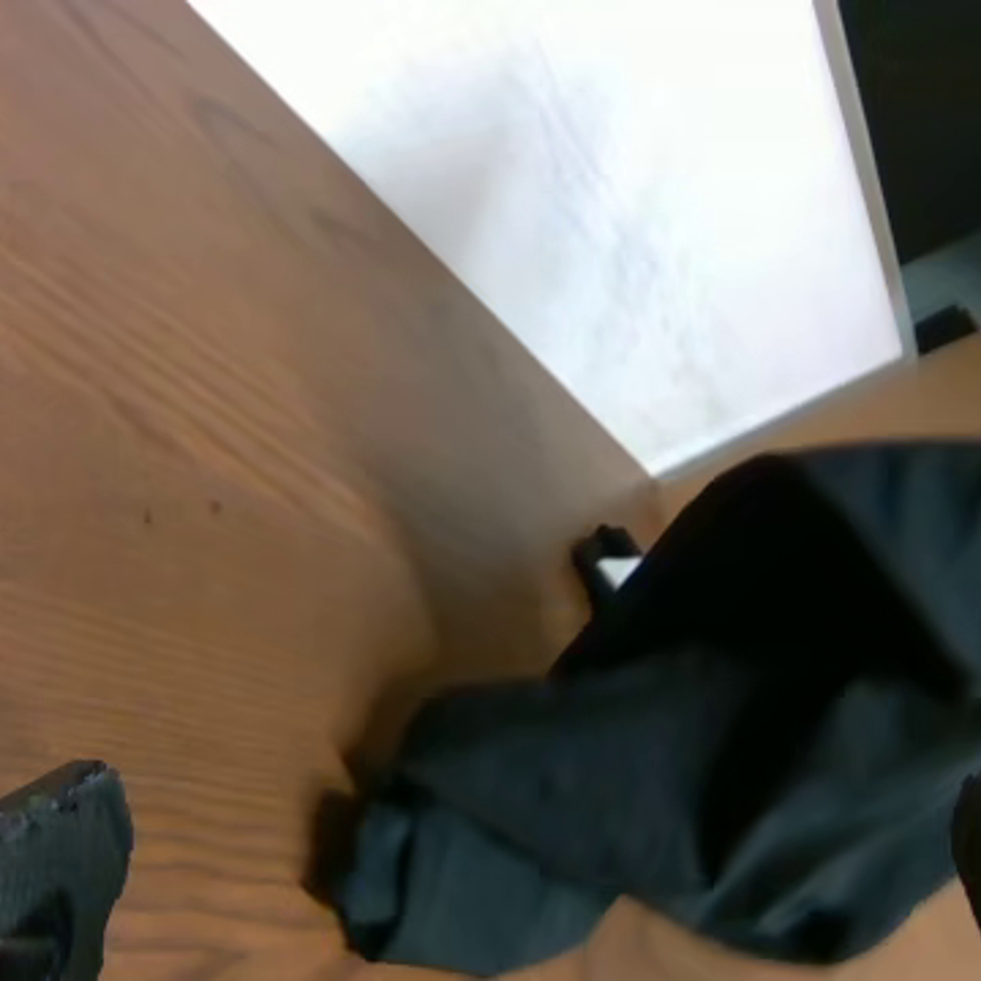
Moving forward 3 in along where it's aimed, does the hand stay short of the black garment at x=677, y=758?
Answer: Yes.
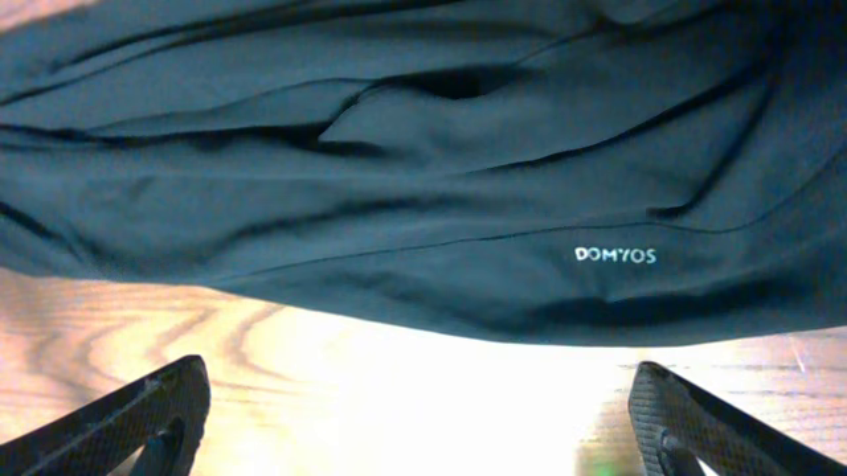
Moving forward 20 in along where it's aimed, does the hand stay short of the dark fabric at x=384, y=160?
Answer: No.
